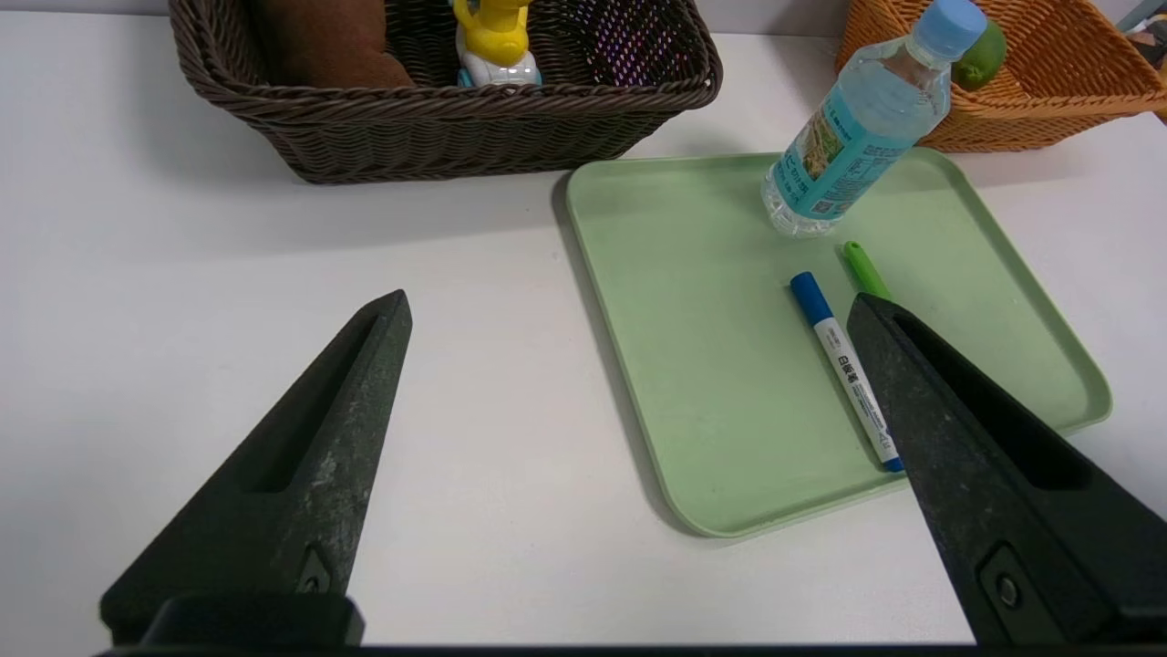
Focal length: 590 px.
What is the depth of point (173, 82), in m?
0.395
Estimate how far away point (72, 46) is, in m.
0.390
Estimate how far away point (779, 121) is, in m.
0.520
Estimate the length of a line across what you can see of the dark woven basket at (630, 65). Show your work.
Real span ≈ 28.0 cm
Edges: (197, 91), (717, 91)
Span in pixels = 717 − 197 = 520 px
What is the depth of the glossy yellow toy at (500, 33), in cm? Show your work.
Real span ≈ 4.2 cm
Edges: (464, 33), (526, 33)
Span in pixels = 526 − 464 = 62 px
Depth = focal length × real span / span in pixels = 590 × 4.2 / 62 = 40.0 cm
